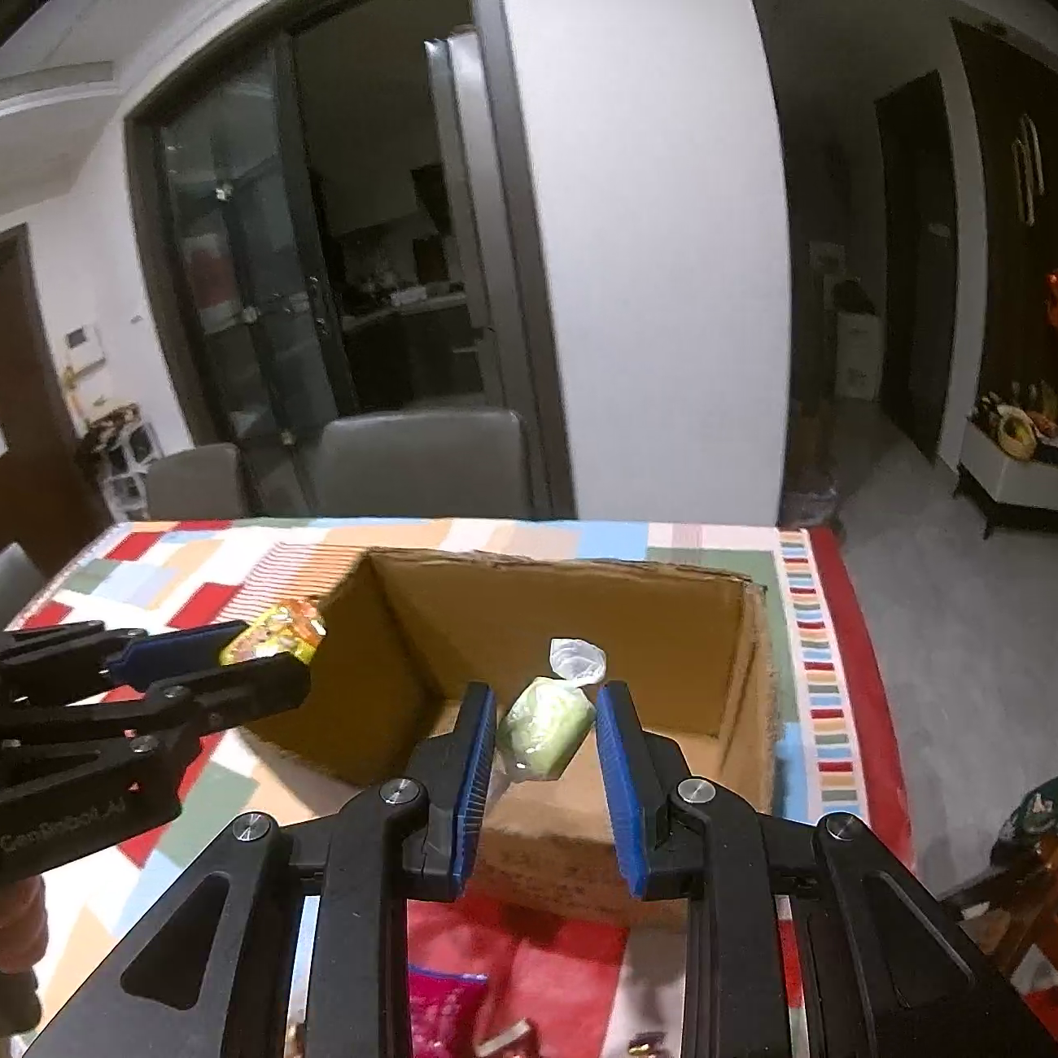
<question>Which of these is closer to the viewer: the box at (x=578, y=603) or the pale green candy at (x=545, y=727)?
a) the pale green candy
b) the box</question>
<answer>a</answer>
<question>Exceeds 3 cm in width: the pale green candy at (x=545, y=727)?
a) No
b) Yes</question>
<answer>a</answer>
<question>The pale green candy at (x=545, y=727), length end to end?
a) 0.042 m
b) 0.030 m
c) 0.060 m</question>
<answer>a</answer>
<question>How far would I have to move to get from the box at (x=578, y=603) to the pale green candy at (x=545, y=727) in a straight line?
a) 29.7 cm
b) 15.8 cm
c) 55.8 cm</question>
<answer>b</answer>
